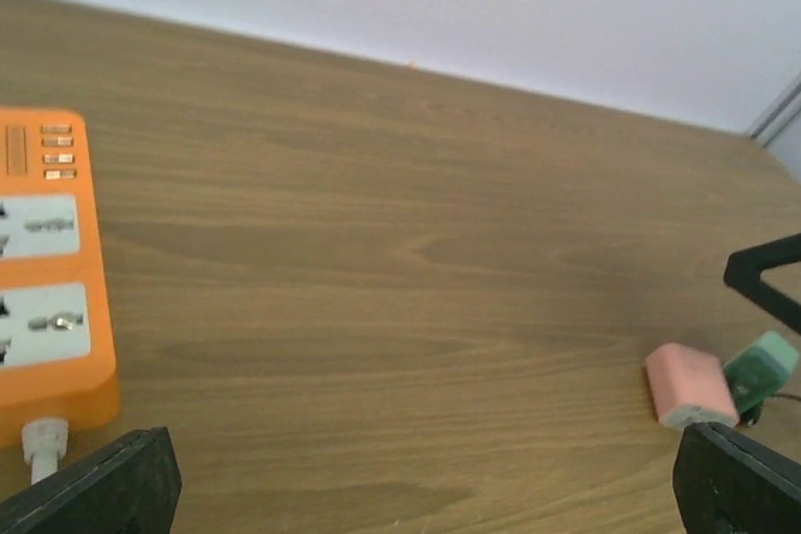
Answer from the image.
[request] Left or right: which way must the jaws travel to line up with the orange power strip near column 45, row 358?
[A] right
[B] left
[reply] B
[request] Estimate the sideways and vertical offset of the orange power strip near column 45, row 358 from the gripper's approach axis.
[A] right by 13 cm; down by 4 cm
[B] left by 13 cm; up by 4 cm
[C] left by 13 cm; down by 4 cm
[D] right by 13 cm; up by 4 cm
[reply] C
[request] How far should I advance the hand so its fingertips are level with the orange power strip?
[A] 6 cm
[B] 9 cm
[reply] B
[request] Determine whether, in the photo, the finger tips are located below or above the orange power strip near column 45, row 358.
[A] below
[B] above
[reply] A
